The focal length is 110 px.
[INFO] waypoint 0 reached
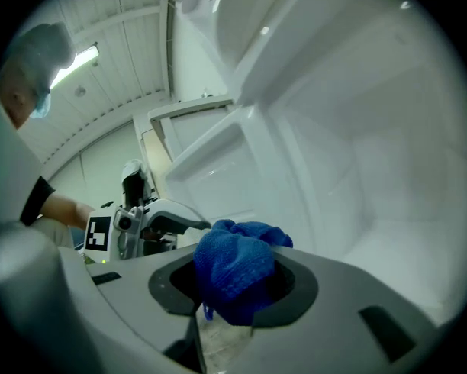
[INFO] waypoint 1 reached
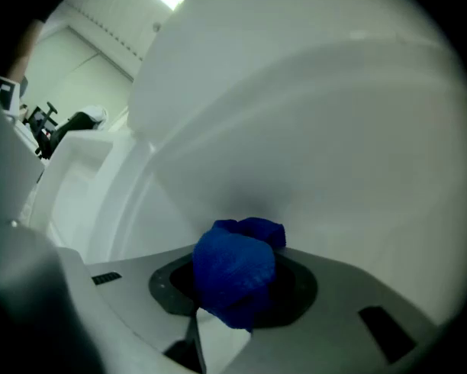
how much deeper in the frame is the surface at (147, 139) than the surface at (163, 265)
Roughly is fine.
Approx. 32 mm
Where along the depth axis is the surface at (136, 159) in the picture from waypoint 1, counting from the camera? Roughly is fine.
Approx. 83 mm
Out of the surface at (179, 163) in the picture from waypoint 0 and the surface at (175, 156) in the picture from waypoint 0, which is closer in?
The surface at (179, 163) in the picture from waypoint 0
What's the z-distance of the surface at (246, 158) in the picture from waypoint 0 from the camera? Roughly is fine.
Approx. 204 mm
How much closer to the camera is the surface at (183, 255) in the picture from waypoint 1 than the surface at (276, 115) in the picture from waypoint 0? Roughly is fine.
61 mm
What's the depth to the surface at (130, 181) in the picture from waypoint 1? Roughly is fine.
Approx. 76 mm
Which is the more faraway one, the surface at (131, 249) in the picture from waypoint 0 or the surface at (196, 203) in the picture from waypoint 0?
The surface at (196, 203) in the picture from waypoint 0
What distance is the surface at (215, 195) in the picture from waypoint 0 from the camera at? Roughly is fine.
Approx. 265 mm
